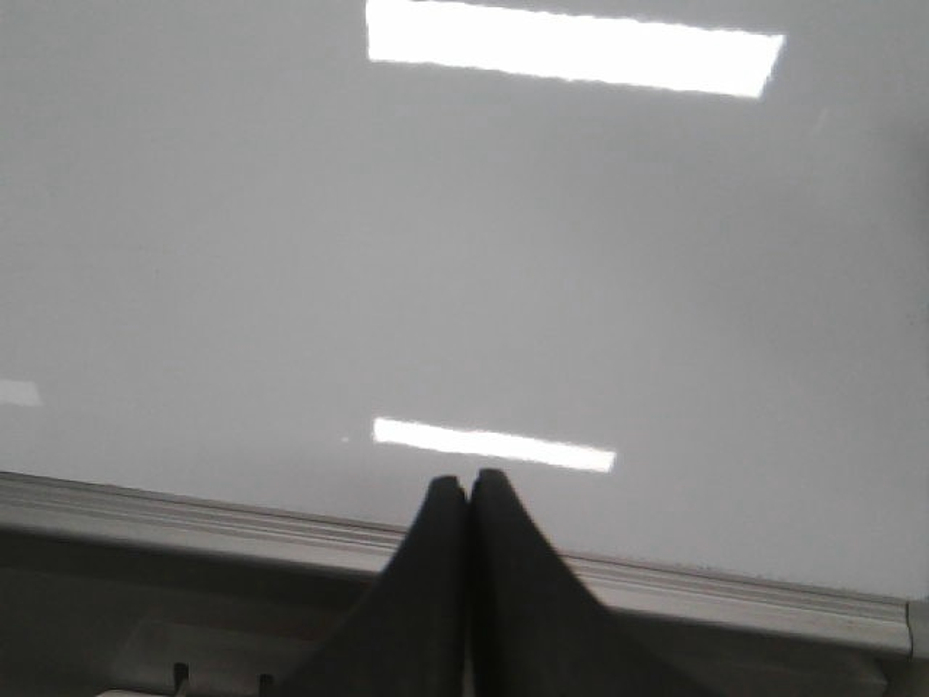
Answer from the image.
Based on this wrist cam shot, is the ledge at pixel (174, 516) left of where the TCP is now? yes
would 8 centimetres of forward travel leave the gripper short of the ledge at pixel (174, 516) yes
